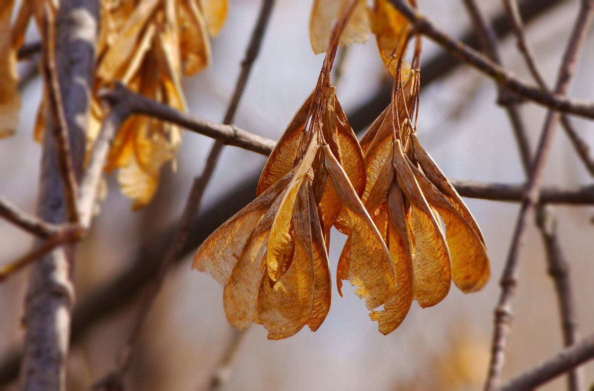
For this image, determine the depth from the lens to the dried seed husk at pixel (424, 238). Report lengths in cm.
19.8
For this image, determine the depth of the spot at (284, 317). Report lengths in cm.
19.2
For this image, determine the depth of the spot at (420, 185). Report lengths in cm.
20.5
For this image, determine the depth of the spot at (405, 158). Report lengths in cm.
20.4
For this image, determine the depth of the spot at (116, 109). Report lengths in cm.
27.3
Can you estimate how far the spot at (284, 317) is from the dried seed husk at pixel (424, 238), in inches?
1.4
